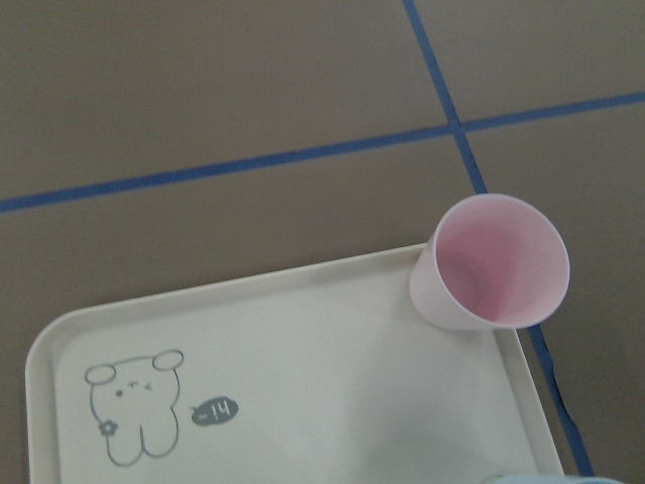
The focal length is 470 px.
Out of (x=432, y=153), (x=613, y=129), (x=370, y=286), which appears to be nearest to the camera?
(x=370, y=286)

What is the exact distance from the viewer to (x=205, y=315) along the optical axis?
31.2 cm

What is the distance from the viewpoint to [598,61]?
0.416 metres

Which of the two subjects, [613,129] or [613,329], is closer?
[613,329]

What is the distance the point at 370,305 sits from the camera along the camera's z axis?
324mm

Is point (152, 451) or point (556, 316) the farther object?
point (556, 316)

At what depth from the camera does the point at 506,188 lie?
36.6cm

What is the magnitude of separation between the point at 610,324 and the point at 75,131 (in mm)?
417

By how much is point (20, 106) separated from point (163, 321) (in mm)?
201

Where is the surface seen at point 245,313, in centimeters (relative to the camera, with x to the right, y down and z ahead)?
(-5.2, 4.6, 31.4)

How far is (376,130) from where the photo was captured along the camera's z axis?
0.372 metres

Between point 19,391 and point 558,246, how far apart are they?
1.089ft

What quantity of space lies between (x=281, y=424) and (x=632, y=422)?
238mm

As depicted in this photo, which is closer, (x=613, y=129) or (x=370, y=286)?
(x=370, y=286)

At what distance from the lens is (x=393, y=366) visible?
0.312 m

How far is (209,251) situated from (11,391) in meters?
0.147

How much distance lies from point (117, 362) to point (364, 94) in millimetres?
270

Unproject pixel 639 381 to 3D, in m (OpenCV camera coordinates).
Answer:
(0.222, 0.096, 0.327)

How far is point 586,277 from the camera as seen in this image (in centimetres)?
34.8

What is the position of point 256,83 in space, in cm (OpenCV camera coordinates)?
(-5.3, -12.9, 37.6)

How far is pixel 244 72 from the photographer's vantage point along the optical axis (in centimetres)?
37.8

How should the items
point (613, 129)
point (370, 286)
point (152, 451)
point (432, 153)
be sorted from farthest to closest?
point (613, 129) → point (432, 153) → point (370, 286) → point (152, 451)

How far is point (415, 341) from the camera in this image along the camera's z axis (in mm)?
319
